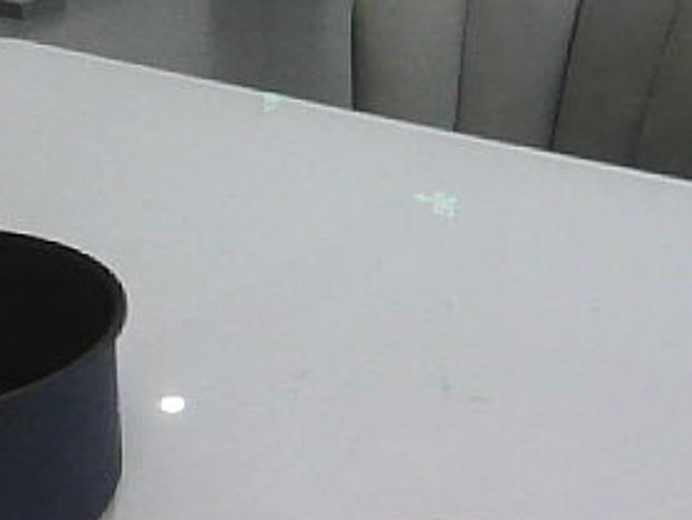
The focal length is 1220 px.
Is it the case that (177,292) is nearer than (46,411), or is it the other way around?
(46,411)

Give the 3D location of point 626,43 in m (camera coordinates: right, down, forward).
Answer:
(0.321, -0.248, 1.404)

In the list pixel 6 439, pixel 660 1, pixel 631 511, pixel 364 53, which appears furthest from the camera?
pixel 364 53

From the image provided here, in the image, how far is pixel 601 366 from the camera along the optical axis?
65.1cm

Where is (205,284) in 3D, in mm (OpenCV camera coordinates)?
(-82, 15, 732)

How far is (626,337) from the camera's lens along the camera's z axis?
68.3 centimetres

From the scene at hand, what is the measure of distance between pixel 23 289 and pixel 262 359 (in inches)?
5.12

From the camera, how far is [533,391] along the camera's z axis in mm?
624

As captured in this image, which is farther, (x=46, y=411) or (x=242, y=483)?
(x=242, y=483)

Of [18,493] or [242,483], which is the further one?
[242,483]

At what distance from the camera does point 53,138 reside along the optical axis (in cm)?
95.8

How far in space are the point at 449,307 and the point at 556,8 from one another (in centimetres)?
83.4

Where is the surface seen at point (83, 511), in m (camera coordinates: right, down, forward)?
(-0.104, 0.100, 0.495)

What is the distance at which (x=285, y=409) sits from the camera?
0.601 meters

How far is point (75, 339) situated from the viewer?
0.569 meters

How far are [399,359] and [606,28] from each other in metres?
0.882

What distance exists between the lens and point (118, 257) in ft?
2.500

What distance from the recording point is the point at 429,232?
2.678 feet

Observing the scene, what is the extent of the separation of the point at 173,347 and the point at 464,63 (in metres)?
0.907

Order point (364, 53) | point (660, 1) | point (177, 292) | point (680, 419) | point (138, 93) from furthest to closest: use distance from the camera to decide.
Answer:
point (364, 53) > point (660, 1) > point (138, 93) > point (177, 292) > point (680, 419)

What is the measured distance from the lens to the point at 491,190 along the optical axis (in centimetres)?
89.5

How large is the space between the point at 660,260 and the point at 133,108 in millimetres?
466
